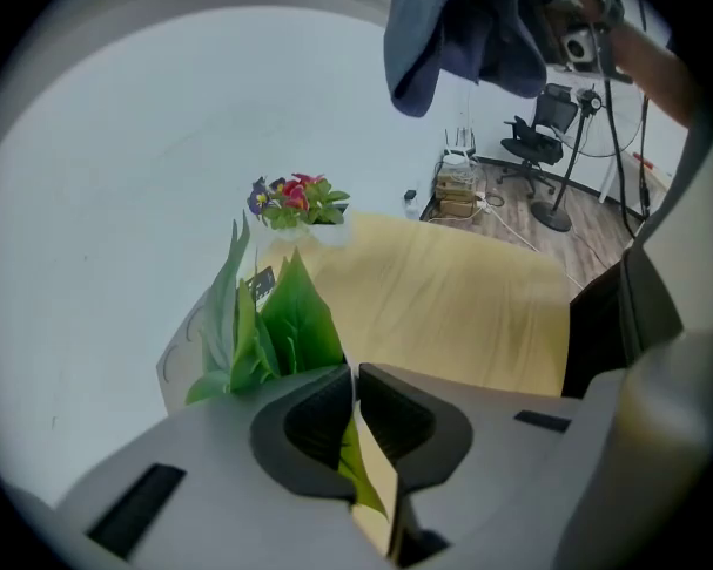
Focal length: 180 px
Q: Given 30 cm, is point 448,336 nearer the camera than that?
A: Yes.
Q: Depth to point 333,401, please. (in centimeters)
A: I'd say 8.1 cm.
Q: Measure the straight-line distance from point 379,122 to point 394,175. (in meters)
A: I'd say 0.265 m.
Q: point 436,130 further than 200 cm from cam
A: No.
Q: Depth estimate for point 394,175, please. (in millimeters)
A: The camera is 781 mm from point 394,175.
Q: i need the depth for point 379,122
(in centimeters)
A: Point 379,122 sits about 56.2 cm away.
